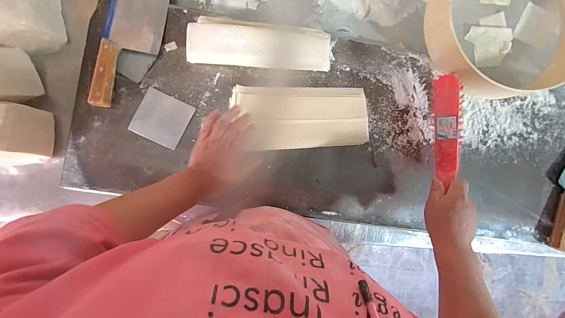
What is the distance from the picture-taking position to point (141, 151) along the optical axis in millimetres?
454

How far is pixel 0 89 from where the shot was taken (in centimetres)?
38.6

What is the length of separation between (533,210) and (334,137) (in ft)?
1.64

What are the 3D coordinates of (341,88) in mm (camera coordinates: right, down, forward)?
(118, -139, 506)

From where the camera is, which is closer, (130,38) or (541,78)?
(130,38)

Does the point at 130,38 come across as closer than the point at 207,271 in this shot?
No

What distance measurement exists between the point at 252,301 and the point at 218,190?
10.40 inches

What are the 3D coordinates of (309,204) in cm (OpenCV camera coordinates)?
(5.2, 8.9, 49.6)

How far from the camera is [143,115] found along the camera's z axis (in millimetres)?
459

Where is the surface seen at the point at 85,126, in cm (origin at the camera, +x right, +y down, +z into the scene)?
(-34.5, -5.6, 44.7)

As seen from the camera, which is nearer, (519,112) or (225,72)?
(225,72)

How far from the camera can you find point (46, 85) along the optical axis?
0.47 meters

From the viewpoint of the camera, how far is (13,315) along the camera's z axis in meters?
0.16

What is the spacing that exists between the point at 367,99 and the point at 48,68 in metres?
0.61

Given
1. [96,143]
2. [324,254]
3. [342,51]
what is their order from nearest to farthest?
[324,254]
[96,143]
[342,51]

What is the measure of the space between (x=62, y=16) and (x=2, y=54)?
119 millimetres

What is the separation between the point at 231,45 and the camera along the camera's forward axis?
1.416ft

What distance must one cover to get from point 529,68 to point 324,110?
48.8 cm

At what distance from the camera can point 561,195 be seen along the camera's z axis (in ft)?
1.87

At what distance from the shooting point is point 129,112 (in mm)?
456

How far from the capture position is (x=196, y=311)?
16.4 centimetres

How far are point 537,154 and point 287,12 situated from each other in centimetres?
62.6

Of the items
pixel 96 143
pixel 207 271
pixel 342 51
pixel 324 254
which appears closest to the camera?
pixel 207 271
